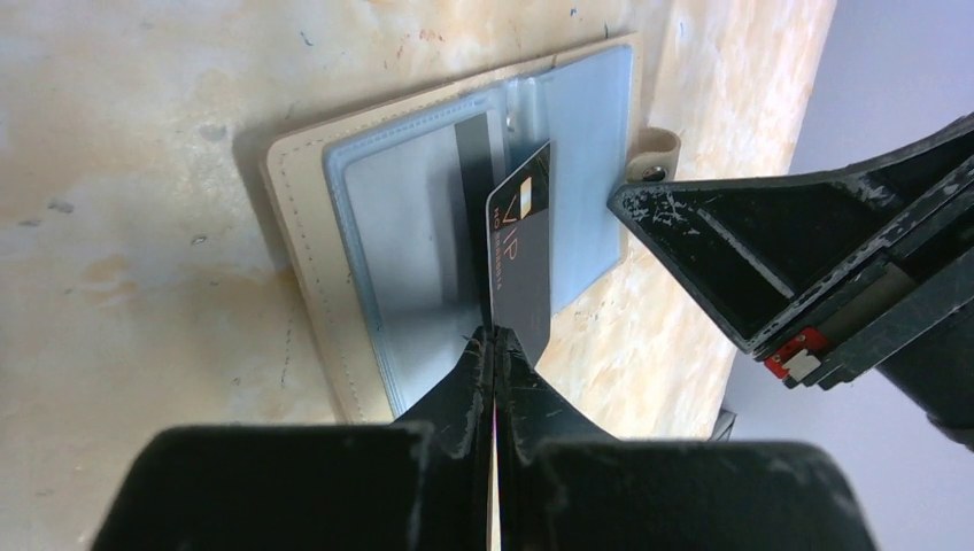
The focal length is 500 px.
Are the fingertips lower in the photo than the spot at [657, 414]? No
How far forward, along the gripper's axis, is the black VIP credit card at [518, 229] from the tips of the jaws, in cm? 2.9 cm
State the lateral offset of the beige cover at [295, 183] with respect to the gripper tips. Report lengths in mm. Left: 42 mm
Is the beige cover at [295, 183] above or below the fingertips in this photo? Above
